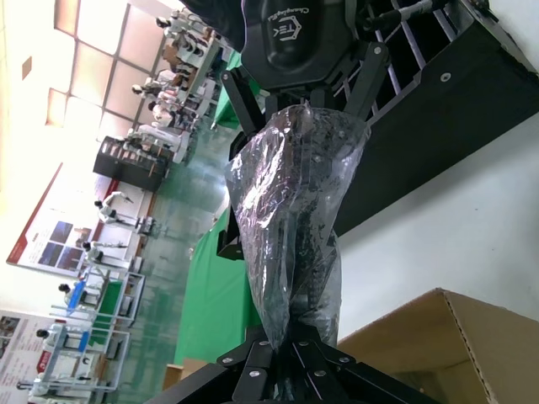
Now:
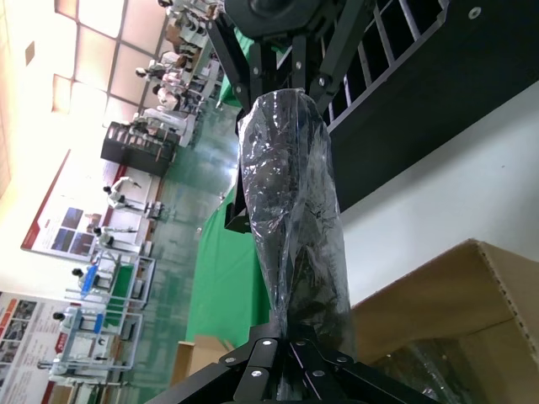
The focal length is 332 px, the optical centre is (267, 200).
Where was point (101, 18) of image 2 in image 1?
[100, 36]
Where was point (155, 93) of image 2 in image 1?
[150, 109]
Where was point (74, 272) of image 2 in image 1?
[61, 287]
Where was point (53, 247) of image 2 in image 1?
[40, 262]
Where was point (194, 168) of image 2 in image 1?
[188, 184]
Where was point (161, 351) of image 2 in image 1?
[147, 371]
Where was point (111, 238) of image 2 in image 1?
[100, 253]
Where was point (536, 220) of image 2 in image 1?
[504, 262]
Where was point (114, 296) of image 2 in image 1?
[101, 313]
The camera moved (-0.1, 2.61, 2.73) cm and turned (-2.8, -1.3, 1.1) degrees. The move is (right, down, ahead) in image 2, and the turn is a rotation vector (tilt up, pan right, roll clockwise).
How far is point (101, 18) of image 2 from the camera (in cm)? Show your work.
Match in image 1: (100, 36)
Lens distortion: small
With the camera's turn undone = (100, 36) rotated by (2.8, 1.3, -1.1) degrees = (102, 21)
Shift in y = 21 − 18 = 3 px, too small to triangulate
Estimated depth ≈ 605.3 cm
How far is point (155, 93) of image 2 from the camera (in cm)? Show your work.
Match in image 1: (150, 109)
Lens distortion: small
With the camera's turn undone = (150, 109) rotated by (2.8, 1.3, -1.1) degrees = (155, 94)
Shift in y = 94 − 93 = 1 px, too small to triangulate
Estimated depth ≈ 685.5 cm
